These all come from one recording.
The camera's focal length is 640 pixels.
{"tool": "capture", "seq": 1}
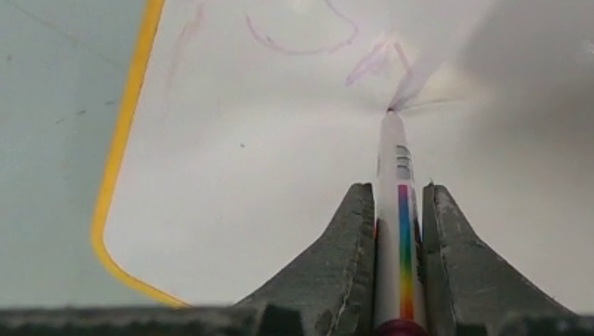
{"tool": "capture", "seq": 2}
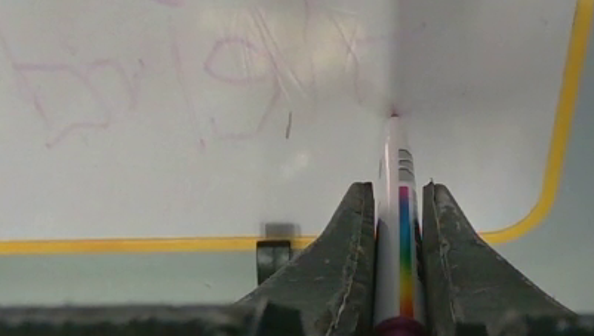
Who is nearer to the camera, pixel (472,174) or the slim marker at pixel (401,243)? The slim marker at pixel (401,243) is nearer.
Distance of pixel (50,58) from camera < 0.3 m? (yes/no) yes
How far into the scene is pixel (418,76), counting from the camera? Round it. Estimated at 0.22 m.
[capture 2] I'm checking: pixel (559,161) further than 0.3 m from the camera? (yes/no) no
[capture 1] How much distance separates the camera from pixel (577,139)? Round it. It's about 0.21 m away.
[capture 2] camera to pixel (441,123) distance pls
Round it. I'd say 0.23 m.
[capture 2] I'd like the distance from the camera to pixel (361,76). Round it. Roughly 0.22 m from the viewpoint.
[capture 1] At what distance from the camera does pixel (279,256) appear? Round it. It's roughly 0.29 m from the lens.
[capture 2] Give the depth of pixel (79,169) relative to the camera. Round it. It's roughly 0.25 m from the lens.
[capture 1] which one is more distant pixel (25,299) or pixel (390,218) Pixel (25,299) is further away.
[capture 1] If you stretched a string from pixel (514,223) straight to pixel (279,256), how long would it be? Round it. The distance is about 0.11 m.
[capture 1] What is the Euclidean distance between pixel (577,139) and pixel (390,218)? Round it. Roughly 0.12 m in a straight line.
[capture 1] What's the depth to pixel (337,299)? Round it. Roughly 0.08 m.
